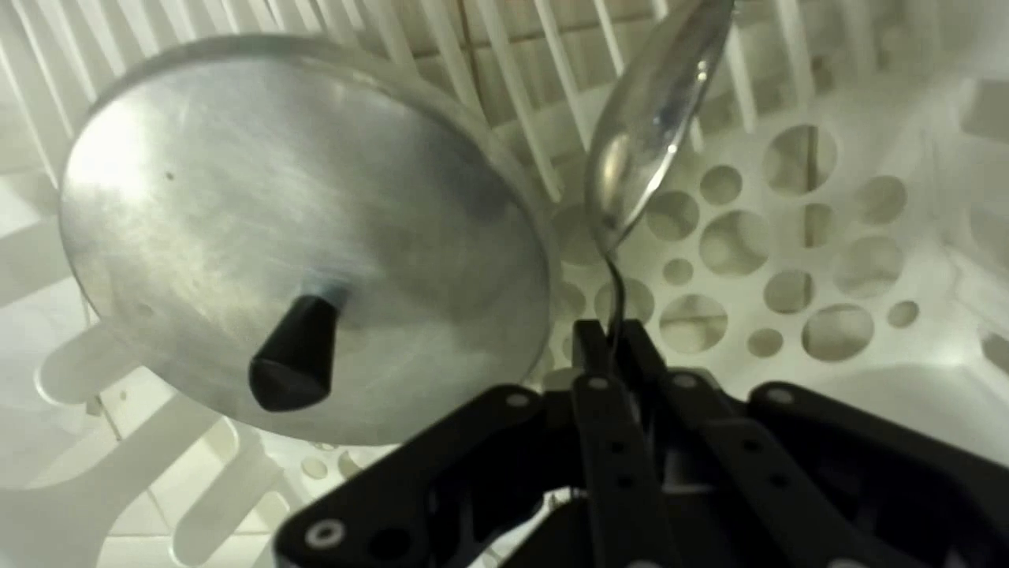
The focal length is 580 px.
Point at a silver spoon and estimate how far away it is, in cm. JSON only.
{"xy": [649, 117], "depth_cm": 14.0}
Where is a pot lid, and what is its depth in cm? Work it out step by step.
Position in the image: (303, 233)
Edge pixels: (84, 127), (538, 355)
Span in the image = sqrt((538 - 84)^2 + (355 - 127)^2) = 508 px
Actual span ≈ 14.7 cm
Depth = focal length * actual span / span in the image = 580 * 14.7 / 508 = 16.8 cm
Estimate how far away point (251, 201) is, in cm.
16.5
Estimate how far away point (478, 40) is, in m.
0.193
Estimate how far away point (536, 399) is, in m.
0.121
